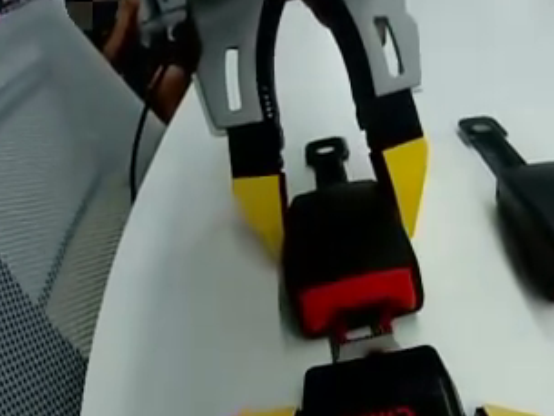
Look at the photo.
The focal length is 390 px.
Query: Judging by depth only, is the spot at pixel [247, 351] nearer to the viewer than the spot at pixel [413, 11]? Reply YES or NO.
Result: YES
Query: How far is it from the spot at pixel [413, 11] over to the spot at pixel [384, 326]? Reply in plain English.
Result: distance from the spot at pixel [413, 11] to the spot at pixel [384, 326] is roughly 567mm
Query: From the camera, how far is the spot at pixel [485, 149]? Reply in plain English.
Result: Looking through the camera, the spot at pixel [485, 149] is about 203mm away.
